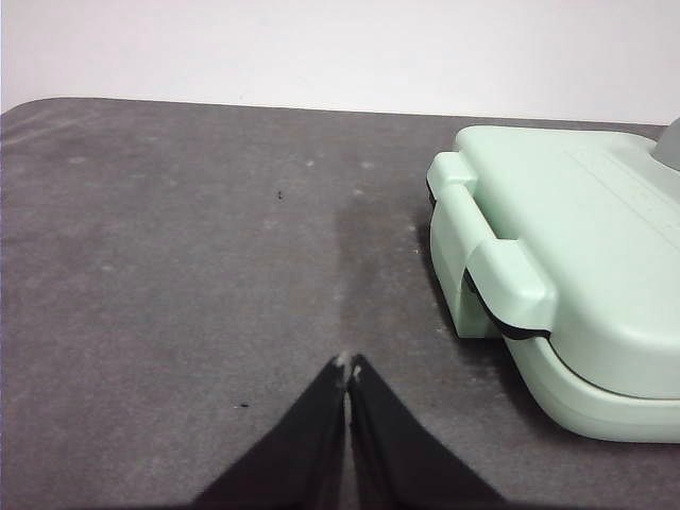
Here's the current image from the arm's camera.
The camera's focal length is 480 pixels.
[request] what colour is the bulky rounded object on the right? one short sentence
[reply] It's a pale mint green.
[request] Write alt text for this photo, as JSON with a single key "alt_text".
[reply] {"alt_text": "Wrist-camera view of a dark flat surface with a rounded, lidded appliance-like object at the right and a dark gripper at the bottom edge."}
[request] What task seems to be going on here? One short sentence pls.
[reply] It's not clear, since the gripper is just over the surface and isn't visibly holding or touching any object.
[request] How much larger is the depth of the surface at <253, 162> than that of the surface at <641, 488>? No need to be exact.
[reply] 29 cm
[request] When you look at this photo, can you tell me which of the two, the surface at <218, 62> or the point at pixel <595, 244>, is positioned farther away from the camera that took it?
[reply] The surface at <218, 62>
